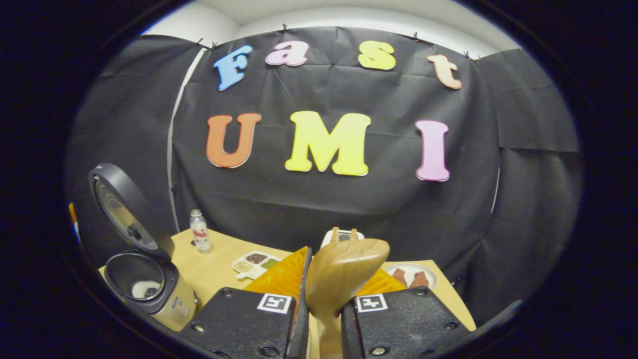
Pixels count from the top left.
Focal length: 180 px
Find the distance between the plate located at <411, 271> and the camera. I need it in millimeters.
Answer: The distance from the camera to the plate located at <411, 271> is 479 mm.
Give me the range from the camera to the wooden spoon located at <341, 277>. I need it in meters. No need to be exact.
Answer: The wooden spoon located at <341, 277> sits 0.06 m from the camera.
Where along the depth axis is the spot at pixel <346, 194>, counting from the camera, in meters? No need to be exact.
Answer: The range from the camera to the spot at pixel <346, 194> is 0.73 m.
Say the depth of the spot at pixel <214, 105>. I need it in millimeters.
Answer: Looking through the camera, the spot at pixel <214, 105> is about 730 mm away.
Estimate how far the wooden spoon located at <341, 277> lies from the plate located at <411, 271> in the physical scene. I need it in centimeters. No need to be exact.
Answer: The straight-line distance between the plate located at <411, 271> and the wooden spoon located at <341, 277> is 62 cm.
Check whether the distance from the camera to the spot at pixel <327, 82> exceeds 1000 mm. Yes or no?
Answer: No.
